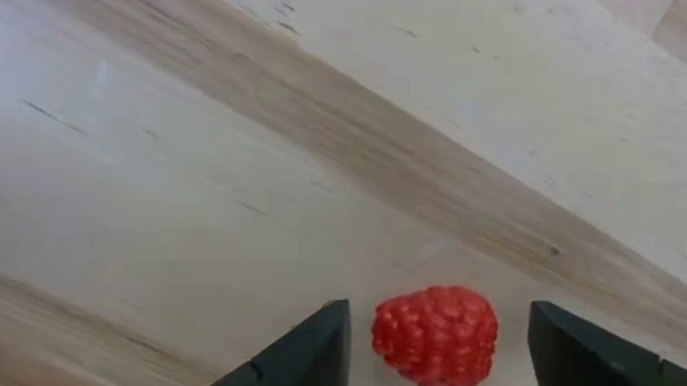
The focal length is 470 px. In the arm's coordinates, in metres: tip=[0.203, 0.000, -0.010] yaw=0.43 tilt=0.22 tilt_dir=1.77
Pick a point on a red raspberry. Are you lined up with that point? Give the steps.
Red raspberry: at (438, 337)
Spot straight below the gripper: (454, 323)
Gap right in the picture ≈ -0.005 m
Gap up in the picture ≈ 0.000 m
Picture right, in the arm's axes = (cos(yaw), sin(yaw)) = (cos(0.43), sin(0.43)) = (0.909, 0.417)
Picture up, in the arm's axes = (-sin(yaw), cos(yaw)) = (-0.417, 0.909)
Move = gap right · picture right + gap up · picture up = -0.005 · (0.909, 0.417) + 0.000 · (-0.417, 0.909) = (-0.005, -0.002) m
New position = tip + move = (0.203, 0.000) + (-0.005, -0.002) = (0.198, -0.002) m
Distance to move = √((-0.005)² + (-0.002)²) = 0.005 m
Lined up (within 0.02 m)? 0.005 < 0.02, so yes
